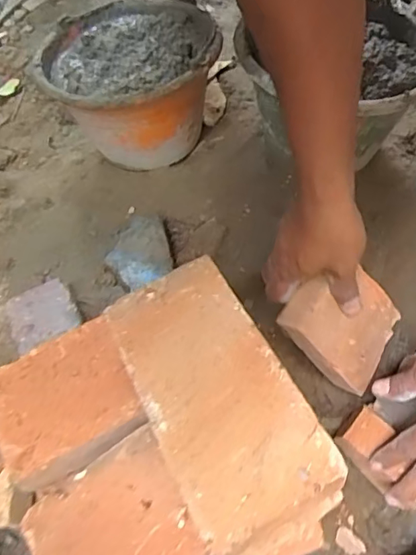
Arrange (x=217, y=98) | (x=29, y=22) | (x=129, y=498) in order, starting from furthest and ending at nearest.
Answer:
(x=29, y=22) > (x=217, y=98) > (x=129, y=498)

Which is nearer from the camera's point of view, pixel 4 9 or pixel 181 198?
pixel 181 198

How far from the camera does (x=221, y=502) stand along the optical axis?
0.322 meters

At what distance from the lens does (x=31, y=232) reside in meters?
0.749

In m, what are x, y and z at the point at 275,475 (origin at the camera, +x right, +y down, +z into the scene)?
(0.042, 0.123, 0.325)

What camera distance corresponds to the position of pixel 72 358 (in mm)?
439

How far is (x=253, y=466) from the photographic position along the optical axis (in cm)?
33.0

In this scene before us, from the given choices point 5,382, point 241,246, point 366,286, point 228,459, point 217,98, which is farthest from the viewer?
point 217,98

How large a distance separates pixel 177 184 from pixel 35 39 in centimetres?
52.9

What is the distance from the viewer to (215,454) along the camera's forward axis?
33.7cm

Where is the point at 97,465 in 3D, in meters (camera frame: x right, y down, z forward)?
(-0.081, 0.137, 0.390)

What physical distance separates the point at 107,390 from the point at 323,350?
8.24 inches

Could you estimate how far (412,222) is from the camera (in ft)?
2.222

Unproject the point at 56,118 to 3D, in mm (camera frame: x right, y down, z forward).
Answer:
(-266, -281, 916)

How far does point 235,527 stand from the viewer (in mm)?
313

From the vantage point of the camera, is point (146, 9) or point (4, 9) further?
point (4, 9)

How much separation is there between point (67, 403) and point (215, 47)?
49.2 centimetres

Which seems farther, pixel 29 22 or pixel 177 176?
pixel 29 22

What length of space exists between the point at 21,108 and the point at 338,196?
28.86 inches

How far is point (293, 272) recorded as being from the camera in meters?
0.470

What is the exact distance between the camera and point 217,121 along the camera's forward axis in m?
0.830

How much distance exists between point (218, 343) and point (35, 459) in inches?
6.31

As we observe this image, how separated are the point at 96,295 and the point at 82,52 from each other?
0.339 m
